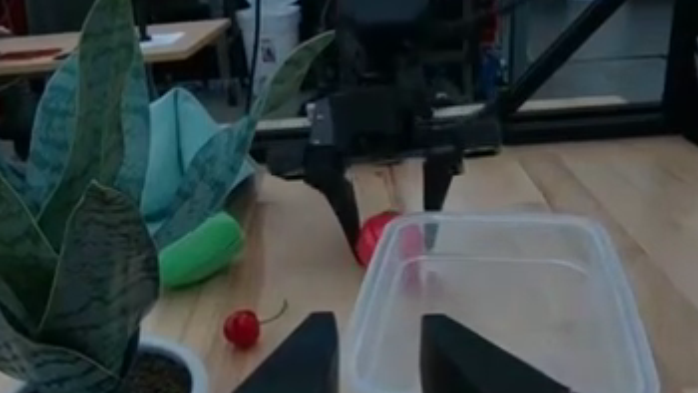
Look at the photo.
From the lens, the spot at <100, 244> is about 203 millimeters away.
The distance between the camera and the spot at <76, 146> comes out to 212 millimeters.
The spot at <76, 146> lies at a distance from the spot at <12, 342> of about 71 millimeters.
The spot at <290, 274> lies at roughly 513 millimeters from the camera.
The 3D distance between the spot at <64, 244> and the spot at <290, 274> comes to 328 millimeters.
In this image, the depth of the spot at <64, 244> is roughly 192 millimeters.
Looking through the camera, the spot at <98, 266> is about 210 millimeters away.
